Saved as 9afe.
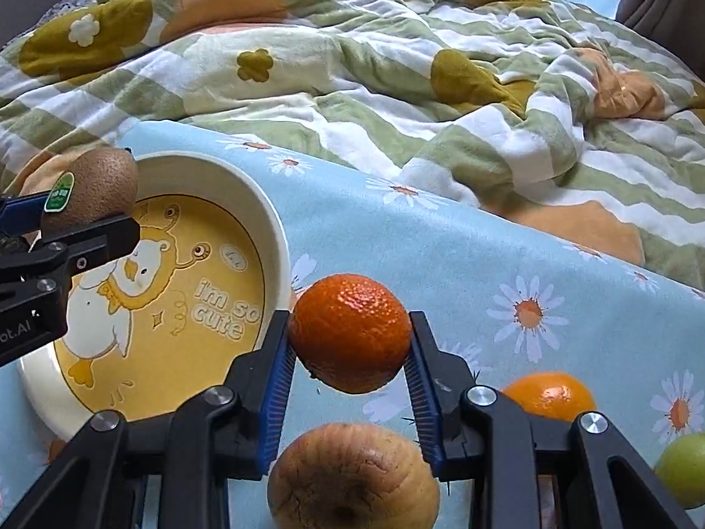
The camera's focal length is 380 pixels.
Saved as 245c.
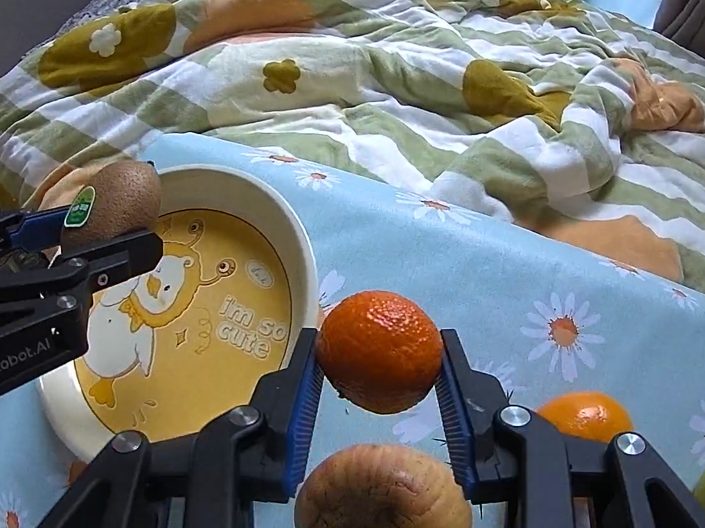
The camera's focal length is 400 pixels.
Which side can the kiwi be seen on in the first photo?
left
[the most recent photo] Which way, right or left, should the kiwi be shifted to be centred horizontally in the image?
right
